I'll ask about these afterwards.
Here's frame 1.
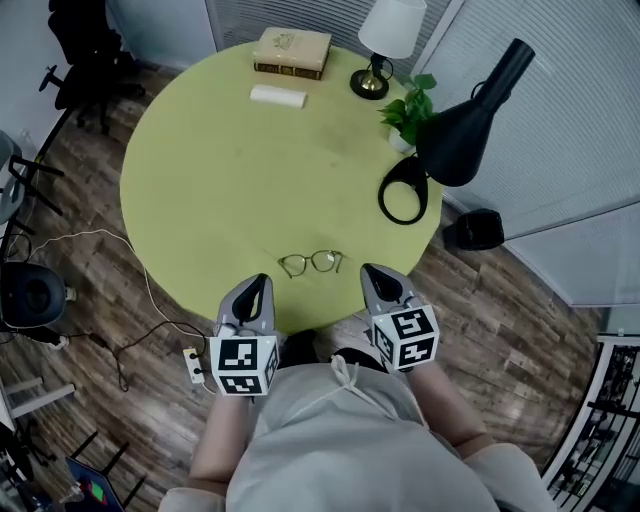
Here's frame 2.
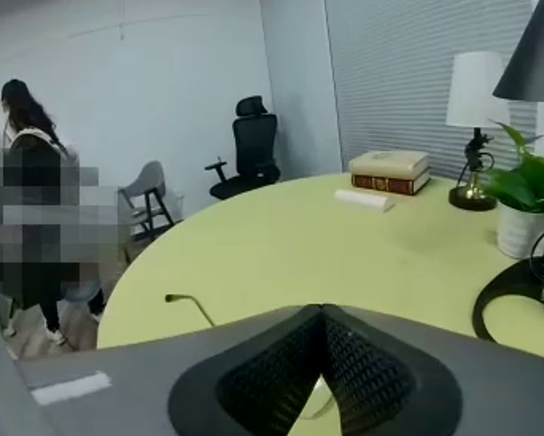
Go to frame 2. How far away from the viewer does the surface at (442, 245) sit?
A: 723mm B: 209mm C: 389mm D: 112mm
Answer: C
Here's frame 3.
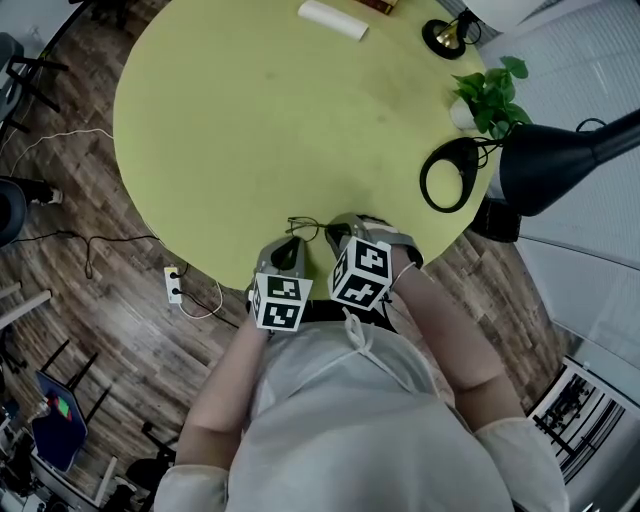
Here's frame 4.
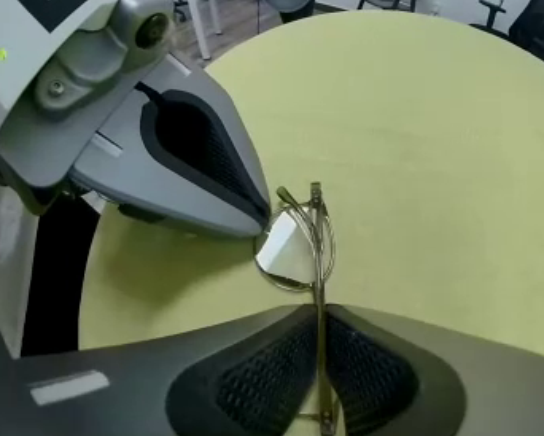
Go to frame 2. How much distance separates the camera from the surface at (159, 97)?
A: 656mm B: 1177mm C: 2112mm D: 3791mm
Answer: C
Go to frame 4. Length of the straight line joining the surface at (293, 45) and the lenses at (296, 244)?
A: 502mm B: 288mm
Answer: B
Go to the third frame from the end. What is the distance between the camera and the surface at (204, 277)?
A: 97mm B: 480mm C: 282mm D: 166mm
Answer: B
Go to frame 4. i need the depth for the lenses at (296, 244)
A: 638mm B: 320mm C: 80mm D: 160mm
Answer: D
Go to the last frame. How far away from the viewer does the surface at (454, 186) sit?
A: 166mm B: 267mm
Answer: A
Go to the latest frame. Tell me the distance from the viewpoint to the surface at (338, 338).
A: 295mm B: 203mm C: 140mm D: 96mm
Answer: D
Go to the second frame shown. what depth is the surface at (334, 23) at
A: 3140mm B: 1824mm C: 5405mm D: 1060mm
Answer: D
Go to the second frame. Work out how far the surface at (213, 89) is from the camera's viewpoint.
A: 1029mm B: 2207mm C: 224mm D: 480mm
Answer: B
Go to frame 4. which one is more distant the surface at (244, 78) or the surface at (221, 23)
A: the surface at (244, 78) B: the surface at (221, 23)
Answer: B
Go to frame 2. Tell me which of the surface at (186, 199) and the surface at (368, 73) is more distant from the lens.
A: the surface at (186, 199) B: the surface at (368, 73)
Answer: A
